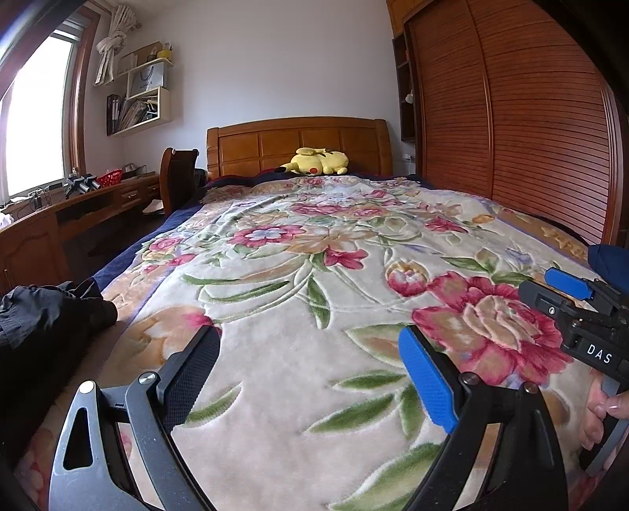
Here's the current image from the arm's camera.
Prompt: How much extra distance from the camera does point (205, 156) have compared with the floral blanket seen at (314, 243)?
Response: Seen from the camera, point (205, 156) lies further off than the floral blanket seen at (314, 243) by about 1.10 m.

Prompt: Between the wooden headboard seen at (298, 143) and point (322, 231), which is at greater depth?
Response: Between the wooden headboard seen at (298, 143) and point (322, 231), the object deeper in the scene is the wooden headboard seen at (298, 143).

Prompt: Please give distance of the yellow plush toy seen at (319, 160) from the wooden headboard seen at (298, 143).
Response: Measured point to point, the yellow plush toy seen at (319, 160) and the wooden headboard seen at (298, 143) are 0.29 m apart.

